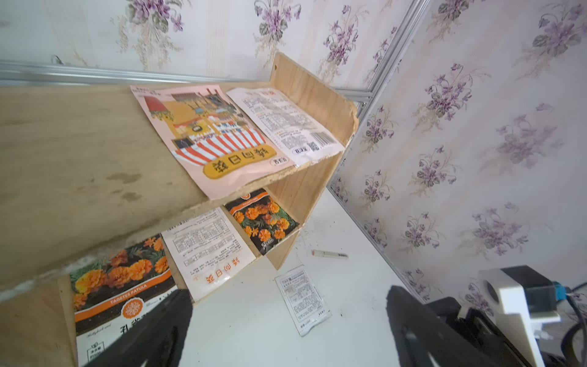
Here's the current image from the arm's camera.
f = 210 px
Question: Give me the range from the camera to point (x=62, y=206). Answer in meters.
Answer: 0.139 meters

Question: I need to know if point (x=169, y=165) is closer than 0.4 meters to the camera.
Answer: yes

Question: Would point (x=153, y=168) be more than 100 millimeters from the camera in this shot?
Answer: yes

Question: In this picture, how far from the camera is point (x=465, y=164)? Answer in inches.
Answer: 23.9 inches

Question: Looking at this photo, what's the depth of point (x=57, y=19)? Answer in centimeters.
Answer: 27.9 centimeters

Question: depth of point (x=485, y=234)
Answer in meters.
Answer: 0.595 meters

